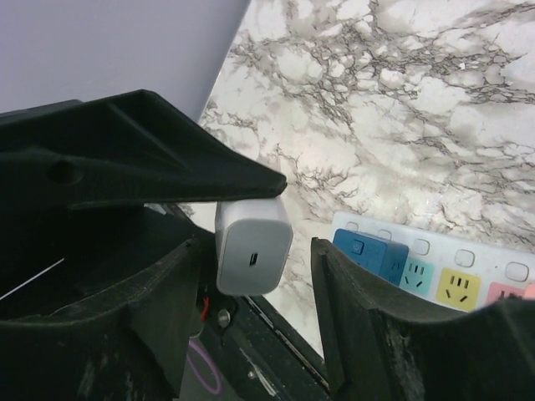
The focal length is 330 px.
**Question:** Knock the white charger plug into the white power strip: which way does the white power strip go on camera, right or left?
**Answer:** Right

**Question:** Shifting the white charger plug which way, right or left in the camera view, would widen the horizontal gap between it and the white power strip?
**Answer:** Left

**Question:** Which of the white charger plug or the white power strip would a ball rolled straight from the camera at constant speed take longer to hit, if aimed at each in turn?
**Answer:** The white power strip

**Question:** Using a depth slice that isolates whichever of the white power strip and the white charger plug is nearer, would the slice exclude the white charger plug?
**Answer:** No

